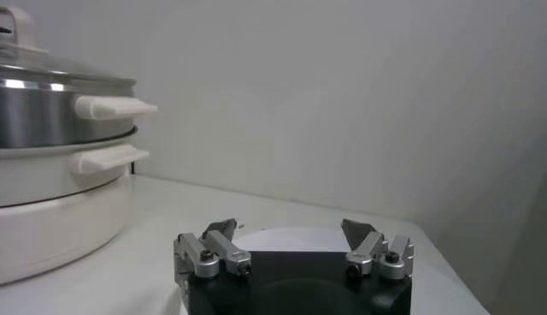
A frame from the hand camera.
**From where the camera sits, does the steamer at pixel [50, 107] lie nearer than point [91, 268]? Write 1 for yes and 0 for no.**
1

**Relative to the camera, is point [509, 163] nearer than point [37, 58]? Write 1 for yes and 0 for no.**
0

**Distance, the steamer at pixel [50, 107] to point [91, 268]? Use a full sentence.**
The distance separating the steamer at pixel [50, 107] and point [91, 268] is roughly 18.5 cm.

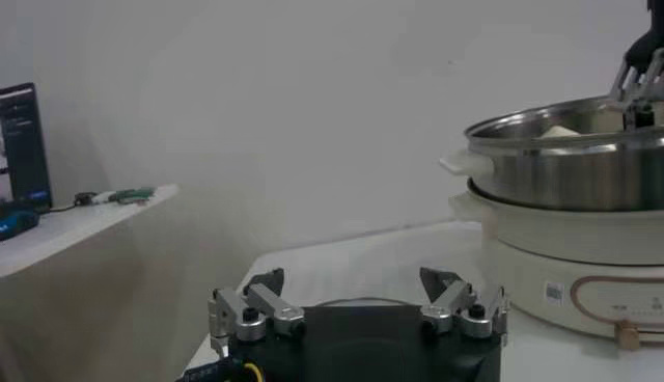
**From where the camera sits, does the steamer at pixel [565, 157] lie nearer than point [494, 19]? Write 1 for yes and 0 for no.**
1

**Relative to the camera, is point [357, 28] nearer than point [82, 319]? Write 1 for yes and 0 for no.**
1

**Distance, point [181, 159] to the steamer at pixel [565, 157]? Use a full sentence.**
The distance separating point [181, 159] and the steamer at pixel [565, 157] is roughly 71.8 cm.

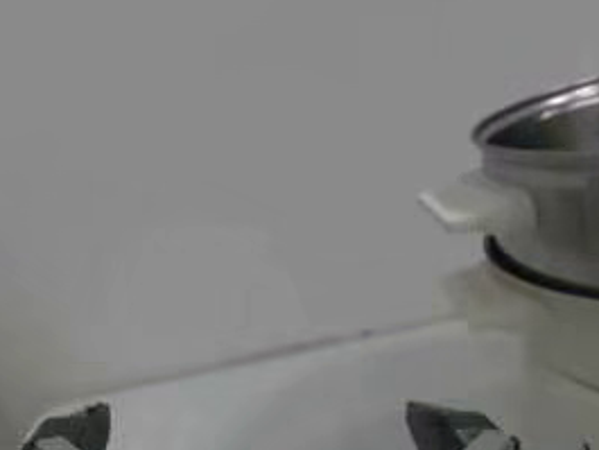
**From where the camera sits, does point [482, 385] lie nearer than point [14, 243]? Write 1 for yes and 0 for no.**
1

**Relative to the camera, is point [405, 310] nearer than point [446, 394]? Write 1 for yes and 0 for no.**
0

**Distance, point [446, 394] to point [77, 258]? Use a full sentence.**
The distance separating point [446, 394] and point [77, 258] is roughly 38.1 cm.

